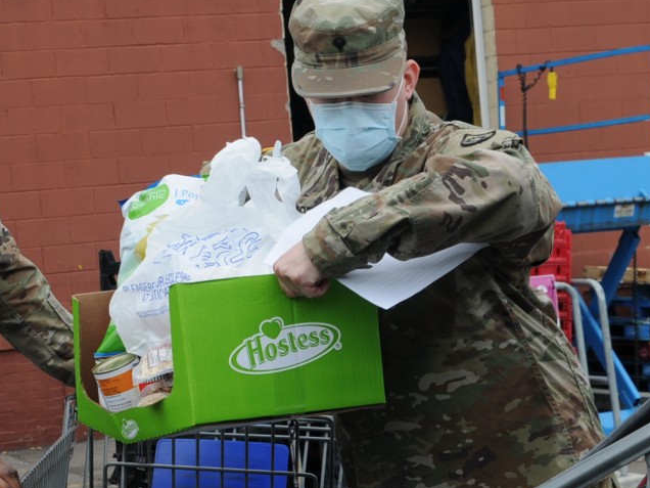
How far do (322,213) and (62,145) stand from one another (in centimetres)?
792

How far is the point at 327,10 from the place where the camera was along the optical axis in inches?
110

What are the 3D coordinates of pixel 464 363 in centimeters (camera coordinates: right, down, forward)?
(28, 24, 289)

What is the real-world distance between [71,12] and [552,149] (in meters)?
3.94

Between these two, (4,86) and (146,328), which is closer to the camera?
(146,328)

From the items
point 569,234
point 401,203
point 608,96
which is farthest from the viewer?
point 608,96

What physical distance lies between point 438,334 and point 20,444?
785 centimetres

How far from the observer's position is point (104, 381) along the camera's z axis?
9.05 feet

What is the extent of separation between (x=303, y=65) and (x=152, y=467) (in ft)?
2.80

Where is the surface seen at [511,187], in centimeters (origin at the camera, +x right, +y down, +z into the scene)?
(33, -10, 257)

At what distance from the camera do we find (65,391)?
9.95 m

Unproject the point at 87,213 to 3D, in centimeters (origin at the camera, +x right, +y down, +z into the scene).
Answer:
(-171, -22, 1039)

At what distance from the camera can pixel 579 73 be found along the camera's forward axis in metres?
11.7

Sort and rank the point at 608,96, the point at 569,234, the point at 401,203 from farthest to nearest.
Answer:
the point at 608,96 > the point at 569,234 > the point at 401,203

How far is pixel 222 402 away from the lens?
256 cm

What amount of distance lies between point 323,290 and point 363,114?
1.51ft

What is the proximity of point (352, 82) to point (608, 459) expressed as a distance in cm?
103

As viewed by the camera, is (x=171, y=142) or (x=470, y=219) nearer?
(x=470, y=219)

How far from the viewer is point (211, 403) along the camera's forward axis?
2.55 metres

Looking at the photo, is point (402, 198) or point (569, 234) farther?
point (569, 234)

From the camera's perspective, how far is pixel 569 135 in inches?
458

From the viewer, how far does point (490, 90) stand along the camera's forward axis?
37.8 ft

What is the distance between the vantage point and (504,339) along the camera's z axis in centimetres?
288
